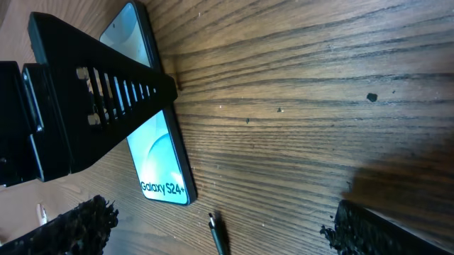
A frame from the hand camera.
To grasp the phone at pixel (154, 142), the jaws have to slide left.
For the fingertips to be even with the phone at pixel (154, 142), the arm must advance 89 mm.
